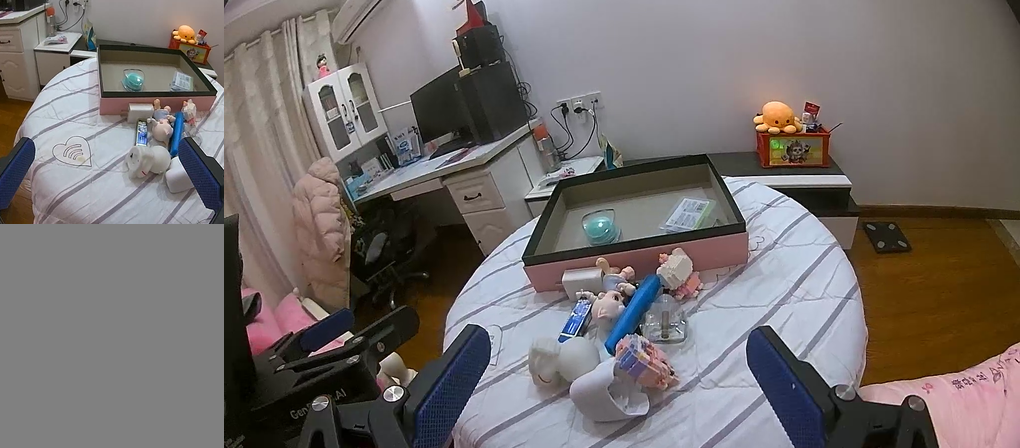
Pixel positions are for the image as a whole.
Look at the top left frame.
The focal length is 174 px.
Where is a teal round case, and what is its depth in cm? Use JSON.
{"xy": [133, 79], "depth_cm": 41.2}
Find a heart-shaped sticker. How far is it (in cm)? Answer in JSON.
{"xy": [72, 151], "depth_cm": 27.8}
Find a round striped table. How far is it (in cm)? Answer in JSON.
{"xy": [81, 185], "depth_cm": 23.1}
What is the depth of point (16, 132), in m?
1.126
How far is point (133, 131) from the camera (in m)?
0.325
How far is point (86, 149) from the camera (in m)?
0.284
